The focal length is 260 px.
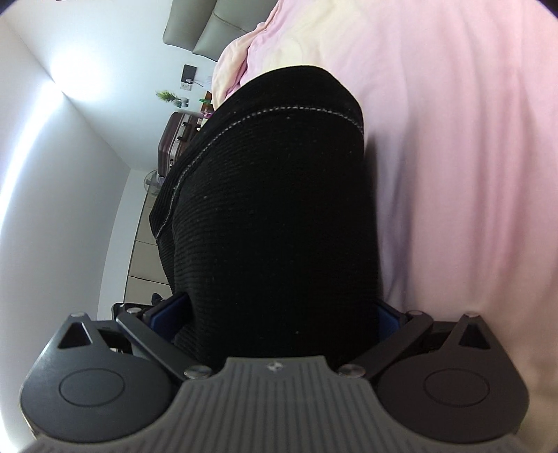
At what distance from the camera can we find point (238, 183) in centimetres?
11.4

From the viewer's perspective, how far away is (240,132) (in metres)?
0.111

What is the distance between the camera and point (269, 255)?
0.108 meters

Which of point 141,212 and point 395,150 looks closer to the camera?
point 395,150

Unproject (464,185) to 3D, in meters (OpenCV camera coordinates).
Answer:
(0.094, -0.023, 0.103)

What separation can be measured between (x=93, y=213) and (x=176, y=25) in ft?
7.783

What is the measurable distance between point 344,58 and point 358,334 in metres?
0.256

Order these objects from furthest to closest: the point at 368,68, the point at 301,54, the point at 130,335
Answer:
the point at 301,54 > the point at 368,68 > the point at 130,335

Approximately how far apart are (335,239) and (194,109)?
84.60 inches

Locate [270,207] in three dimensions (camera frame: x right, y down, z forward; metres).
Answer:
(-0.003, -0.011, 0.111)

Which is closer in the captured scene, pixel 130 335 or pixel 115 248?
pixel 130 335

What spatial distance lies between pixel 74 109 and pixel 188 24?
177.5 cm

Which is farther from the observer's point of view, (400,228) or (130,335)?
(400,228)

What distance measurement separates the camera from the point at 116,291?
2.782 metres

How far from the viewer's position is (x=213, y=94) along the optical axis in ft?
2.882

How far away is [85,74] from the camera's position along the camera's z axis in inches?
53.81

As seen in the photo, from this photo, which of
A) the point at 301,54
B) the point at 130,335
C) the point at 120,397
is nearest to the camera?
the point at 120,397

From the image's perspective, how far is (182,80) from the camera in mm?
1538

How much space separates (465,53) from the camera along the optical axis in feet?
0.314

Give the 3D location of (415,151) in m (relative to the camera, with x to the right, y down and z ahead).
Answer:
(0.083, -0.049, 0.135)

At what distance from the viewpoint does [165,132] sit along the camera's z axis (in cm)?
181.3

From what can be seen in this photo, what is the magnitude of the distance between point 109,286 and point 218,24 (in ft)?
10.147

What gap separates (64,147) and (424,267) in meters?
2.860
